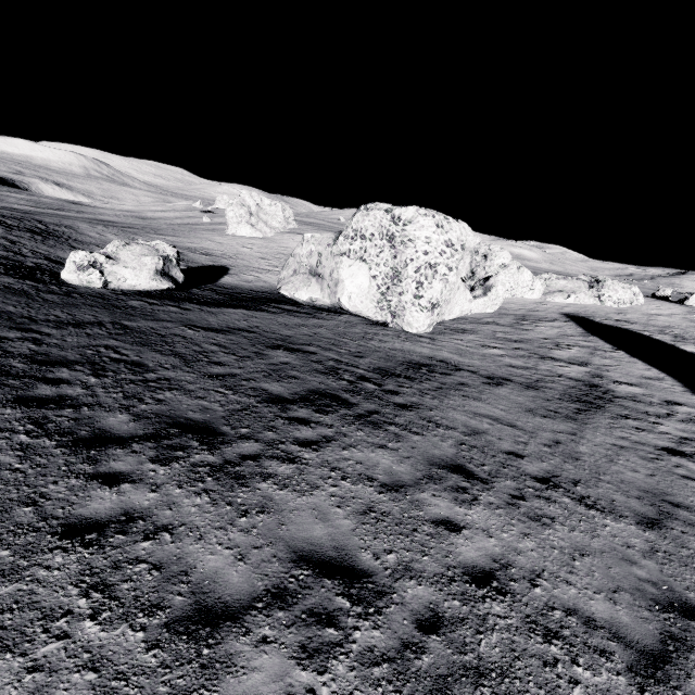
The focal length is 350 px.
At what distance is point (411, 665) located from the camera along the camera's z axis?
13.1 ft

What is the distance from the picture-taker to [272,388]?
1028cm

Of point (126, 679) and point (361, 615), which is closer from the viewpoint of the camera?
point (126, 679)

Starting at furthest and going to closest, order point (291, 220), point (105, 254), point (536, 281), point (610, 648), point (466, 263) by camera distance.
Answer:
point (291, 220) > point (466, 263) > point (536, 281) > point (105, 254) > point (610, 648)

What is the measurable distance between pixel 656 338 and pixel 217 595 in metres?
32.9

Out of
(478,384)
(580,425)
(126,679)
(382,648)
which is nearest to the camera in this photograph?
(126,679)

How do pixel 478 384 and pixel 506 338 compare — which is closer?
pixel 478 384

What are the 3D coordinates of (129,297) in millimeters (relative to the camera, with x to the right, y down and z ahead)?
(-11112, -2577, 17734)

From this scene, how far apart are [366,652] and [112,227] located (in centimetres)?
5997

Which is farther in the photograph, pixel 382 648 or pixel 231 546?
pixel 231 546

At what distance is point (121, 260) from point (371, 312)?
14.5m

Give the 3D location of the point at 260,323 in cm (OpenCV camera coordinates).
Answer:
(-445, -124, 1767)

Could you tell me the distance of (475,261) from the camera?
38.6 m

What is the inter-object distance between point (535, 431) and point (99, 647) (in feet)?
37.6

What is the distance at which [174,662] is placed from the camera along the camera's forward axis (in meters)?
3.56

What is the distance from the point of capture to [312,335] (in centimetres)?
1720

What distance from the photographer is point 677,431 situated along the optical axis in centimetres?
1348

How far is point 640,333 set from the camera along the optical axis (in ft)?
86.8

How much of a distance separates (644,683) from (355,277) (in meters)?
18.8

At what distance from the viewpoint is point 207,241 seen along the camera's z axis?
52281 millimetres

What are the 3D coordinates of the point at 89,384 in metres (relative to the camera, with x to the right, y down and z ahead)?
(-6.16, 0.90, 8.30)

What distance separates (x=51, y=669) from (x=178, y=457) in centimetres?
336

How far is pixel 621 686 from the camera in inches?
169
